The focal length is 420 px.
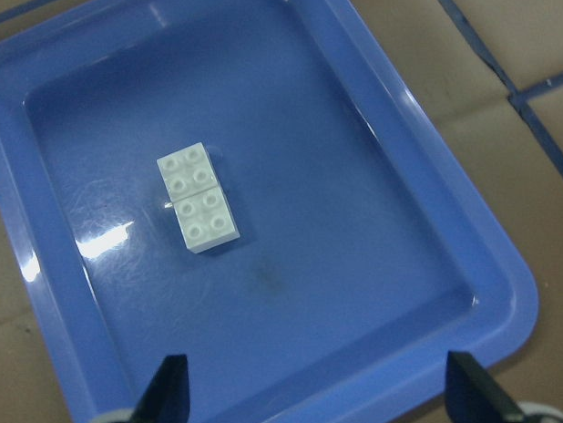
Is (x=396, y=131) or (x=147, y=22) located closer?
(x=396, y=131)

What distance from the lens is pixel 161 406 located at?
115 mm

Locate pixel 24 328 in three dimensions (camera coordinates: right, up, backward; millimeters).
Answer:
(-179, -82, -295)

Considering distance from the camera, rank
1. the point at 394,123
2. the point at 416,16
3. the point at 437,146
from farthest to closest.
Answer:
the point at 416,16
the point at 394,123
the point at 437,146

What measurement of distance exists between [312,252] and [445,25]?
199 mm

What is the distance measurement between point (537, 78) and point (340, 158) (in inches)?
6.06

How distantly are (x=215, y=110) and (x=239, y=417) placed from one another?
210 mm

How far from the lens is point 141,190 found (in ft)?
1.011

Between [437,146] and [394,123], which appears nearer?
[437,146]

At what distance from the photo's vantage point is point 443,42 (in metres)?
0.314

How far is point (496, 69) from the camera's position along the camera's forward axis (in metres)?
0.306

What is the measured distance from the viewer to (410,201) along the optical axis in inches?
11.39

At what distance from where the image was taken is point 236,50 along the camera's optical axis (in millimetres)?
326

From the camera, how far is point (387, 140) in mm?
297

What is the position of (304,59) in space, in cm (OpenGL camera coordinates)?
(1.7, 11.4, -31.9)

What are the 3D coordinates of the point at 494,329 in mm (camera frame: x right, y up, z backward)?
(122, -68, -242)

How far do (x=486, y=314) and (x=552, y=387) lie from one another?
0.213ft

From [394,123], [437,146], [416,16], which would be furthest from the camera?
[416,16]

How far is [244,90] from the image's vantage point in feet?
1.043

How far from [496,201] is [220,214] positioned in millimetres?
186

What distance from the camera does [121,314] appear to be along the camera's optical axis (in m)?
0.287
